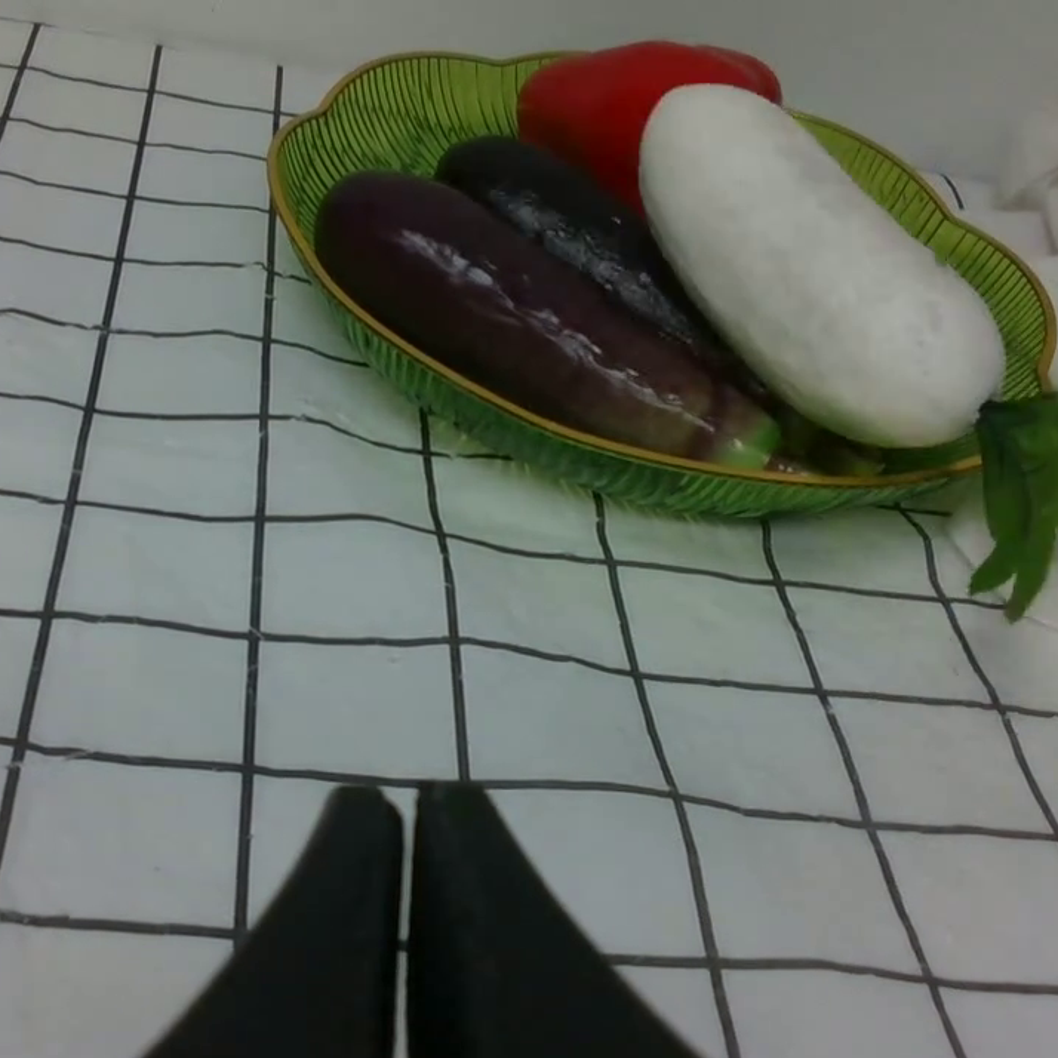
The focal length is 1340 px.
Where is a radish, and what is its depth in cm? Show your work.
Location: (855, 323)
Opposite edges: (851, 439), (979, 295)
Span in the image = √((979 - 851)² + (439 - 295)²) = 193 px
Actual span ≈ 5.2 cm
Depth = focal length · actual span / span in the image = 1340 · 5.2 / 193 = 36.1 cm
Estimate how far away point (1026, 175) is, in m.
0.543
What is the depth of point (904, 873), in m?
0.297
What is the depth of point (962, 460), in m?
0.379
